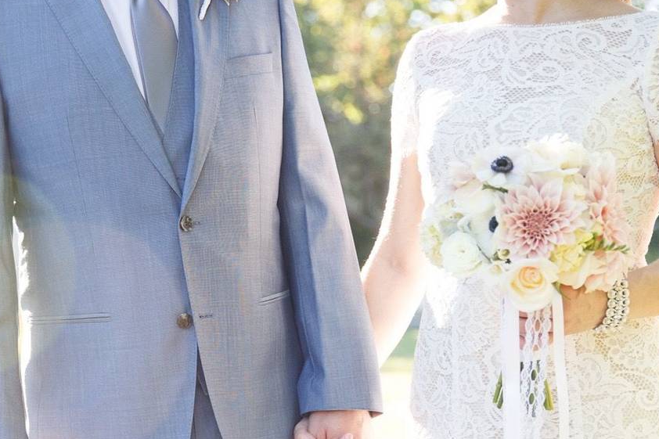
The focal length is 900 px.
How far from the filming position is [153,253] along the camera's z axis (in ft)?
7.66

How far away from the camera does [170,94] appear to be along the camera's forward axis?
236 centimetres

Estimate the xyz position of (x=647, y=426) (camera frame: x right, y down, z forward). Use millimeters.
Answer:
(838, 546, 2366)

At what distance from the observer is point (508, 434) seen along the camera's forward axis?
2.19 m

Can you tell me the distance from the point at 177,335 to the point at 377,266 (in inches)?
30.0

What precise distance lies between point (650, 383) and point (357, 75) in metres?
16.9

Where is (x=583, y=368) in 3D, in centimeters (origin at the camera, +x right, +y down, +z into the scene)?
(67, 39, 237)

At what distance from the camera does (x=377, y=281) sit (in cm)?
284

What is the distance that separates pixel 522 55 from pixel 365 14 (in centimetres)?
1800

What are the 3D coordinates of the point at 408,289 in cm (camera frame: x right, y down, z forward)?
(25, 22, 284)

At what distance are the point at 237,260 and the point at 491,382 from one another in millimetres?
767

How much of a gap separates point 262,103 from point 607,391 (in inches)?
47.4

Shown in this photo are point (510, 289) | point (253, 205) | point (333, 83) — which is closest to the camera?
point (510, 289)

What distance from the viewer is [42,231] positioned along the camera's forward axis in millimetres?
2337

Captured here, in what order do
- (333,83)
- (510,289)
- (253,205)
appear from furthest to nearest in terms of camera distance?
(333,83) → (253,205) → (510,289)

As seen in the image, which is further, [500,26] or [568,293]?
[500,26]

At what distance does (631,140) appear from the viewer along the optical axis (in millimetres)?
2346

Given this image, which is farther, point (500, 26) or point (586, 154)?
point (500, 26)

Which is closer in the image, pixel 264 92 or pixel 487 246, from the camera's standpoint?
pixel 487 246

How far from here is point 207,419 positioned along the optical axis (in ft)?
7.86

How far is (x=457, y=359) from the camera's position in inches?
99.4

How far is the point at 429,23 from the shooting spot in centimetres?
1982

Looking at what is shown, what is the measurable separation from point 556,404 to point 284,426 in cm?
74
